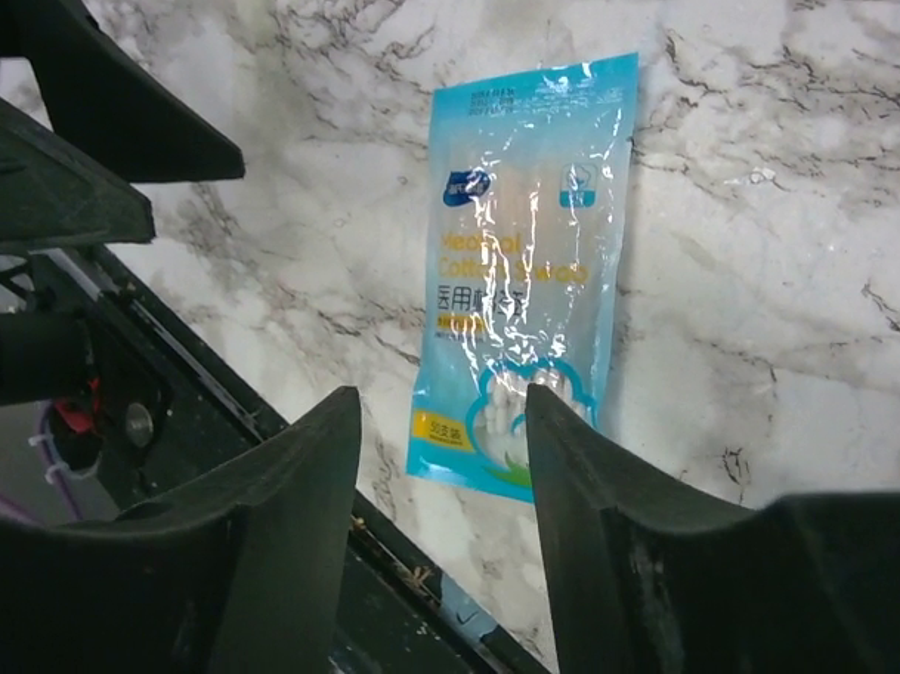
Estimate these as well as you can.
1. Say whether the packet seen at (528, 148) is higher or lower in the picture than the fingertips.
higher
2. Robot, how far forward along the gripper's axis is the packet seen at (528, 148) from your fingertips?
5.0 in
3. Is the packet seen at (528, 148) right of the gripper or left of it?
right
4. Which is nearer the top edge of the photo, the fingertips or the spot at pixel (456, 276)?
the spot at pixel (456, 276)
